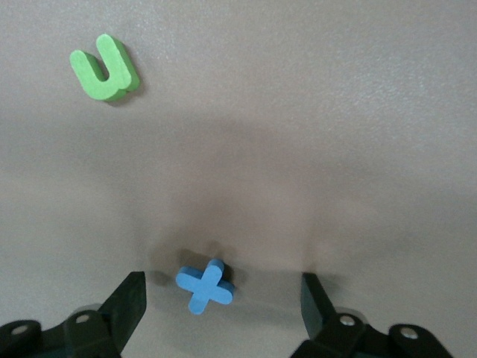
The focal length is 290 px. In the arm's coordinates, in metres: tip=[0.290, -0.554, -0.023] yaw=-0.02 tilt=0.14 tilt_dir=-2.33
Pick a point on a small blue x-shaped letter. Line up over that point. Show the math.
Small blue x-shaped letter: at (204, 286)
Where the gripper would land: (222, 291)
Gap right in the image ≈ -0.005 m
Gap up in the image ≈ 0.015 m
Image right, in the arm's axes = (cos(yaw), sin(yaw)) = (cos(-0.02), sin(-0.02)) = (1.000, -0.020)
Image up, in the arm's axes = (-sin(yaw), cos(yaw)) = (0.020, 1.000)
Move = gap right × image right + gap up × image up = -0.005 × (1.000, -0.020) + 0.015 × (0.020, 1.000) = (-0.005, 0.015) m
New position = tip + move = (0.290, -0.554) + (-0.005, 0.015) = (0.285, -0.539) m
Distance to move = √((-0.005)² + 0.015²) = 0.016 m
Lined up already (within 0.02 m)? 0.016 < 0.02, so yes
